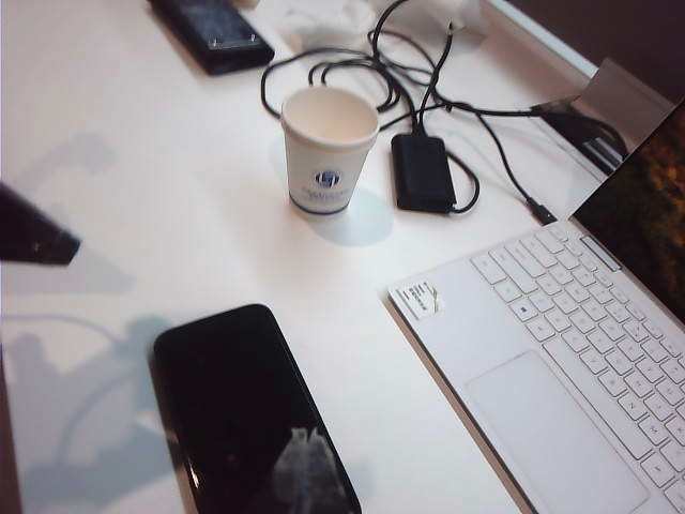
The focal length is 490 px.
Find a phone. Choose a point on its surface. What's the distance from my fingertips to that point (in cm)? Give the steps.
Where the fingertips would meet: pixel (303, 445), depth ≈ 9.6 cm
Phone: pixel (247, 411), depth ≈ 29.7 cm
Ahead = object depth - fingertip depth = 29.7 - 9.6 = 20.1 cm
Right of the fingertips ≈ -5.3 cm
Down from the fingertips ≈ 5.8 cm
Distance = √(ahead² + right² + down²) = √(20.1² + (-5.3)² + 5.8²) = 21.6 cm
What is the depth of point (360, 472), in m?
0.295
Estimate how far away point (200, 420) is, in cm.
29.0
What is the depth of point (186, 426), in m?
0.287
